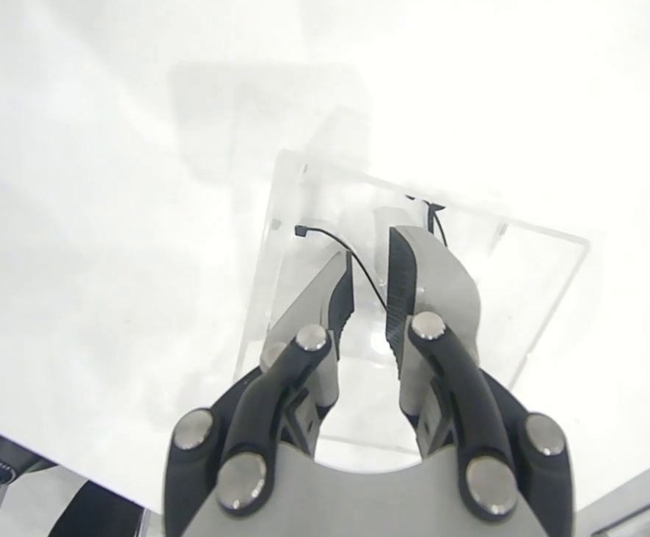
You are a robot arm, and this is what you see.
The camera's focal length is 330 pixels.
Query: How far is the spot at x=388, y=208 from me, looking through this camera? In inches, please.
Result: 5.0 in
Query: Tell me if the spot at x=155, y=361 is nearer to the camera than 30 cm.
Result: yes
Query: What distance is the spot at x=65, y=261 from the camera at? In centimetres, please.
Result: 14.6 cm
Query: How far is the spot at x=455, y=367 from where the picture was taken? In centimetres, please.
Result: 7.3 cm
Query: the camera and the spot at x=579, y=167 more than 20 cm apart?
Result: no
